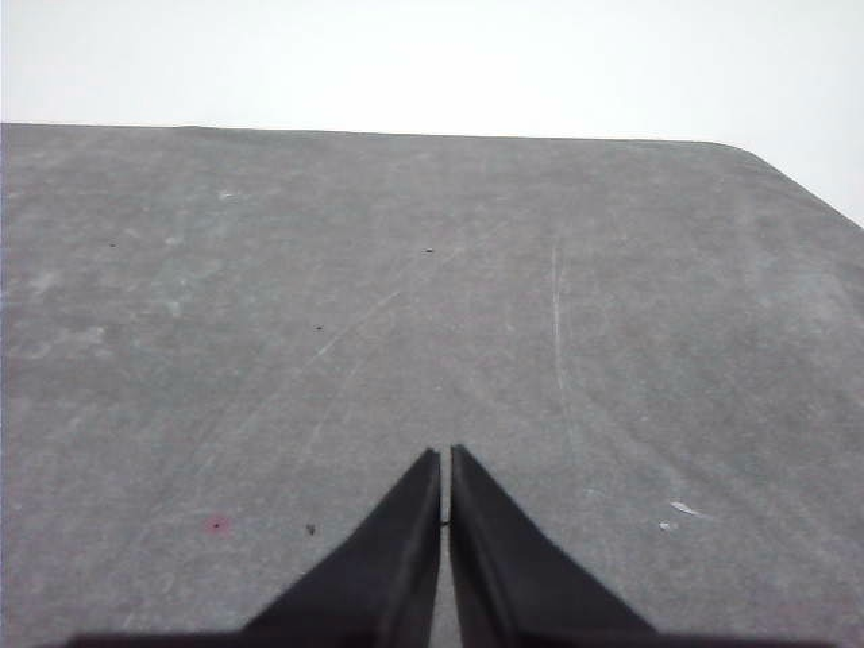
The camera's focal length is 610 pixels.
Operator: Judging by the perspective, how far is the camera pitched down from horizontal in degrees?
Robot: 34°
